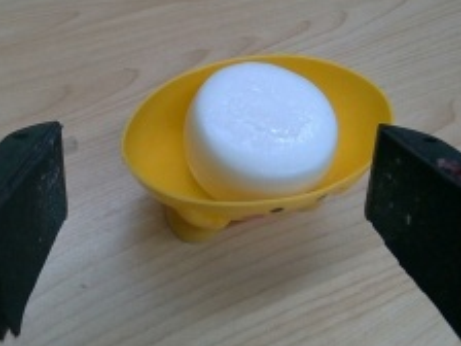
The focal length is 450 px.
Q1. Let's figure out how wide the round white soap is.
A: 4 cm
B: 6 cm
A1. B

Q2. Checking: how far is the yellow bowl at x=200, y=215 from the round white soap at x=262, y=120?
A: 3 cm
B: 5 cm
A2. B

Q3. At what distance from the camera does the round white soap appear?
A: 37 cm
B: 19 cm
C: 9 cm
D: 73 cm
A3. B

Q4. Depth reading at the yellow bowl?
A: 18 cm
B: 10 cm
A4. A

